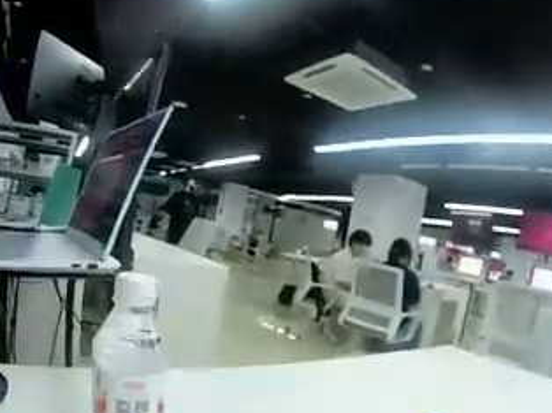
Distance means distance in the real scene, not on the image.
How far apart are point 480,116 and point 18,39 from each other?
17.174 ft

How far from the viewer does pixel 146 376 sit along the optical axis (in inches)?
9.00

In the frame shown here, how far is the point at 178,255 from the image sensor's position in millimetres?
2131

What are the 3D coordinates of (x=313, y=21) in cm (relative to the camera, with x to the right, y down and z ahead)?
(30.5, -153.6, 281.1)

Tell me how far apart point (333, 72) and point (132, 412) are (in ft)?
11.274

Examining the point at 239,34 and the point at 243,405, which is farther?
the point at 239,34

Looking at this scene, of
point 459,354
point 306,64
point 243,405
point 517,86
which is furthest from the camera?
point 306,64

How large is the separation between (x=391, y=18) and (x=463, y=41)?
1.956ft

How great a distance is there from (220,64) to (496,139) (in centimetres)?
309.6

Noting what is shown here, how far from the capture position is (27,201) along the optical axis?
398.2 centimetres

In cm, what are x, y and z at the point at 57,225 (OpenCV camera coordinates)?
(-84.1, 4.8, 126.4)

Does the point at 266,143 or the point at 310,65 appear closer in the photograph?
the point at 310,65

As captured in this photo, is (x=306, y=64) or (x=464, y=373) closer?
(x=464, y=373)

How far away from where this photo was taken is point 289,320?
4.089m

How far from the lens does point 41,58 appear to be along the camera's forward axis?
3.741 feet

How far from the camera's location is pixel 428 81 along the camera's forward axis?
3.255 meters

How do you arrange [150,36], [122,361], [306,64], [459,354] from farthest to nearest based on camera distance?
[306,64] → [459,354] → [150,36] → [122,361]

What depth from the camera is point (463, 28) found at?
7.640ft

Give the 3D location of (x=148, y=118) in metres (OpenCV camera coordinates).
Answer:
(-0.212, -0.153, 0.593)

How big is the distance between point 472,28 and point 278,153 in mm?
3523

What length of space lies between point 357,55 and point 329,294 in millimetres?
2169

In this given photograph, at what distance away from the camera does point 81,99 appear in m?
1.390

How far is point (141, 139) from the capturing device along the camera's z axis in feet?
1.862
